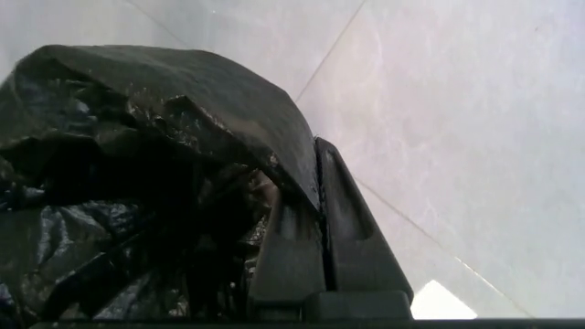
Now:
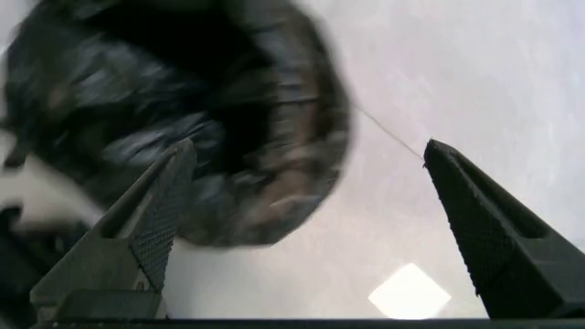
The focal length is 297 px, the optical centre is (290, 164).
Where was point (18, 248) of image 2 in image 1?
out of view
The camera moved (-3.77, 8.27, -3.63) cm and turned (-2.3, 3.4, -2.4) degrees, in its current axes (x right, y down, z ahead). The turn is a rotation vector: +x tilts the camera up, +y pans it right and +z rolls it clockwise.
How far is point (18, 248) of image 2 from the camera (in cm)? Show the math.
Same point in image 1: out of view, so can't triangulate
Depth by eye ~ 38.6 cm
